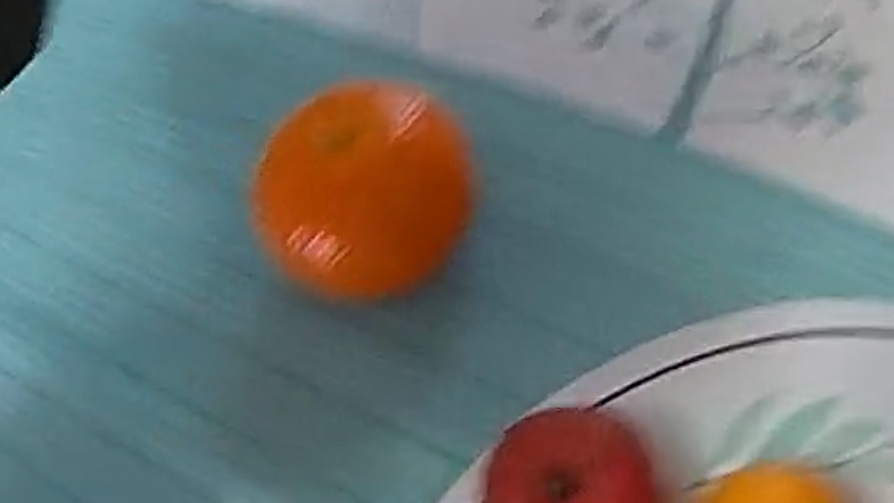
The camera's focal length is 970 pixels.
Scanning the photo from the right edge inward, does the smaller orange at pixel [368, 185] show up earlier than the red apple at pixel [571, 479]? no
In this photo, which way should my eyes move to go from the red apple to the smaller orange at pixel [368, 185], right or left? left
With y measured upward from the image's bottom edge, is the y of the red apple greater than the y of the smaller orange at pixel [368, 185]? no
